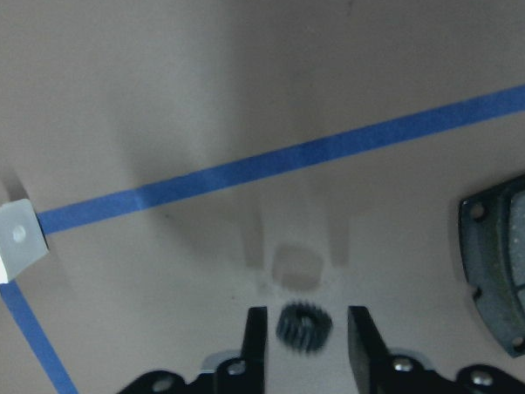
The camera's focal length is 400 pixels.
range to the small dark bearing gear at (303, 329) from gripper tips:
1.1 centimetres
